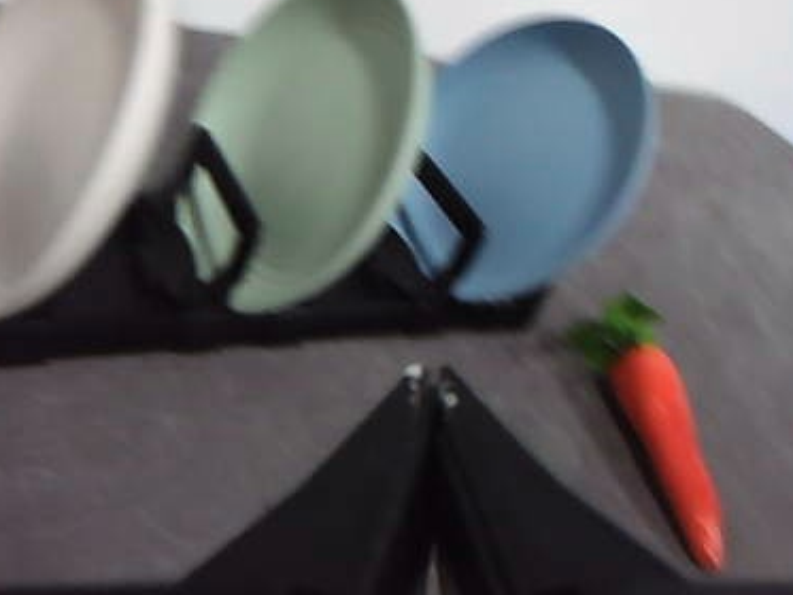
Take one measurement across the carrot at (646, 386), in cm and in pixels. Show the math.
Real size ≈ 14.5 cm
Opposite edges: (605, 312), (722, 519)
Apparent size = √((722 − 605)² + (519 − 312)²) = 238 px
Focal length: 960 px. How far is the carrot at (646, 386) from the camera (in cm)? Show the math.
Distance = focal length × real size ÷ apparent size = 960 × 14.5 ÷ 238 = 58.5 cm
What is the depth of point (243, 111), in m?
0.582
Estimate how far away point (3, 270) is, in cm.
44.3
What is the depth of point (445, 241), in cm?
60.7
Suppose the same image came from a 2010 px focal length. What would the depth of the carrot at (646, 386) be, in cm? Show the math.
Distance = focal length × real size ÷ apparent size = 2010 × 14.5 ÷ 238 = 122.5 cm
